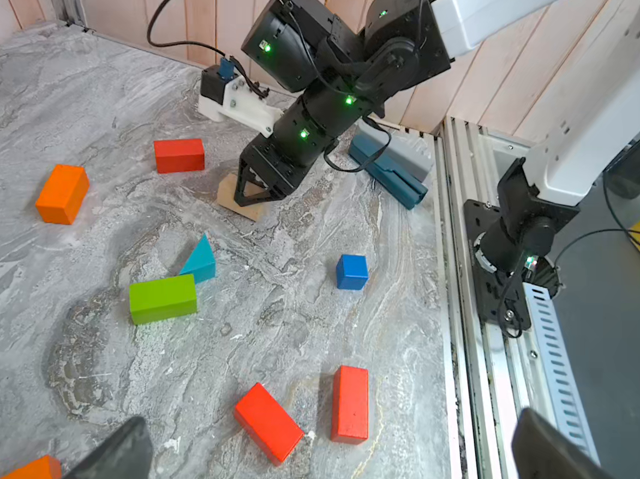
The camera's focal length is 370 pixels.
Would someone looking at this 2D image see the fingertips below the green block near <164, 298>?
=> yes
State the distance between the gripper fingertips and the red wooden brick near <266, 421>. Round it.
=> around 0.26 m
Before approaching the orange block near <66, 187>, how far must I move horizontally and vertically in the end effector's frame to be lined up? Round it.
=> left by 0.29 m, down by 0.07 m
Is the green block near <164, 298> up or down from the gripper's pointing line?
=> down
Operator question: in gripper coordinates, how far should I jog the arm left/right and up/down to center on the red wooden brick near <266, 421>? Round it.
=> left by 0.06 m, down by 0.20 m
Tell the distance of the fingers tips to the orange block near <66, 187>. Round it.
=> around 0.43 m
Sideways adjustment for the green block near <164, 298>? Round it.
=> left by 0.16 m
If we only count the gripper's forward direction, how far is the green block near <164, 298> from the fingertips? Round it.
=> around 0.22 m
